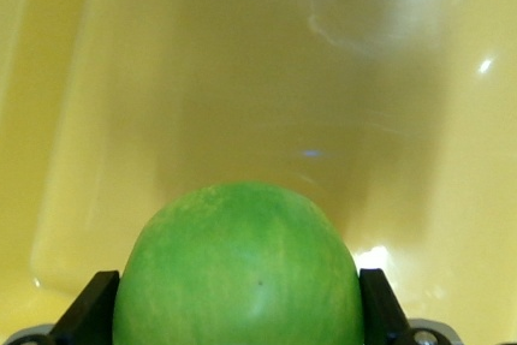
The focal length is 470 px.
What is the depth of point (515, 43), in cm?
19.2
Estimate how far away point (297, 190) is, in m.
0.199
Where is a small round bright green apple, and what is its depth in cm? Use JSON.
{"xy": [239, 295], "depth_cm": 12.0}
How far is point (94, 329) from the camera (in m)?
0.127
